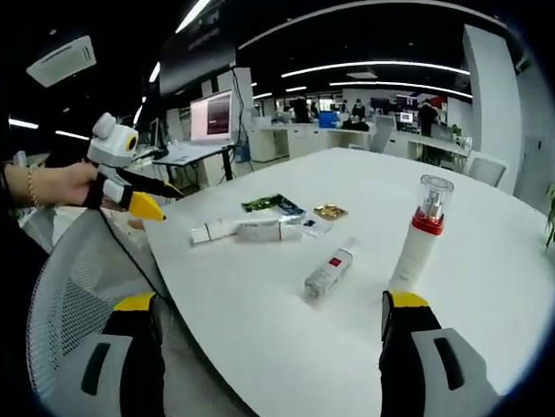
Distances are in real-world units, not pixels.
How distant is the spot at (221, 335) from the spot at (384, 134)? 227.4 centimetres.
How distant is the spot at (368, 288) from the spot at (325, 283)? 7.3 centimetres.
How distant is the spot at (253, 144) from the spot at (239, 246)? 377.3 centimetres.
